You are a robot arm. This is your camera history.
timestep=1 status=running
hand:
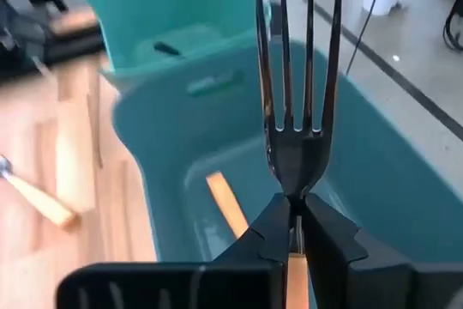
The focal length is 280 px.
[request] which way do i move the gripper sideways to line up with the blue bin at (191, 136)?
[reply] Left
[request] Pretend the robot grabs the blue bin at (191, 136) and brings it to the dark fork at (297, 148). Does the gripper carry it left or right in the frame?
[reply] Right
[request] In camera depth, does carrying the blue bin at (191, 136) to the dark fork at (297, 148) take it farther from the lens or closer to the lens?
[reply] Closer
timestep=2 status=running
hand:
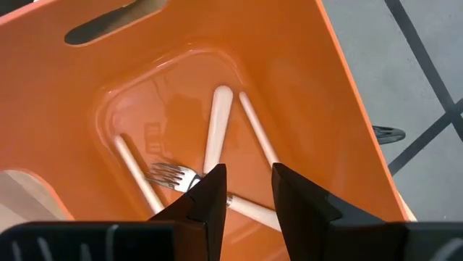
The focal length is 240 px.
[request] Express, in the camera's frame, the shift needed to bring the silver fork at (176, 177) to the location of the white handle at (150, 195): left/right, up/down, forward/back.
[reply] Left 0.024 metres, down 0.016 metres, back 0.005 metres
